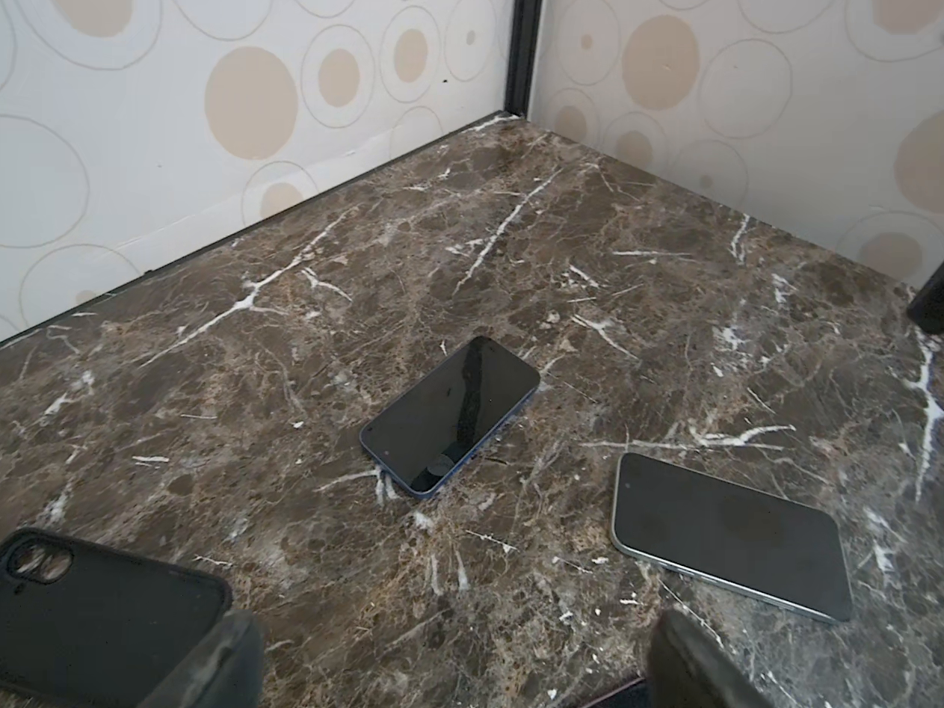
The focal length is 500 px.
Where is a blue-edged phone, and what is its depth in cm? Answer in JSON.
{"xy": [433, 428], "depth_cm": 37.7}
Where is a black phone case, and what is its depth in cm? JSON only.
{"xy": [80, 640], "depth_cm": 28.6}
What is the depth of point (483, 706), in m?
0.272
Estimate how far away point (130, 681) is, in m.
0.275
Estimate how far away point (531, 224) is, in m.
0.572
